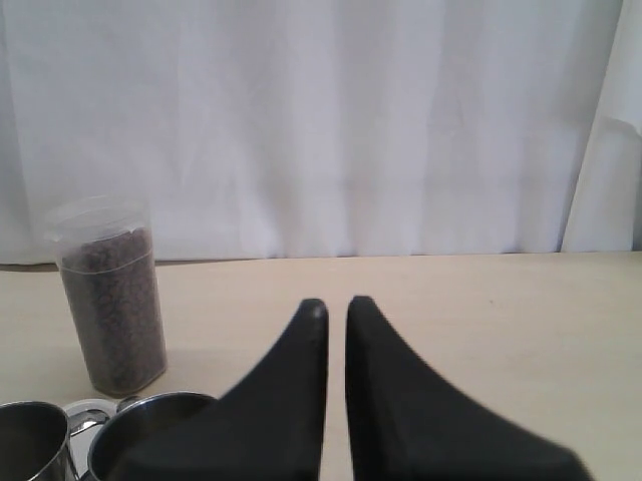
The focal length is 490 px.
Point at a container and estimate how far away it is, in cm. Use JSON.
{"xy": [98, 235], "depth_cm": 40.7}
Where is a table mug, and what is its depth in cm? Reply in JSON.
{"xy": [141, 418], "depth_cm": 33.0}
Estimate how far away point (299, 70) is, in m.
0.636
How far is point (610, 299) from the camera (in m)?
0.608
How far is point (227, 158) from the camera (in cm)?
68.6
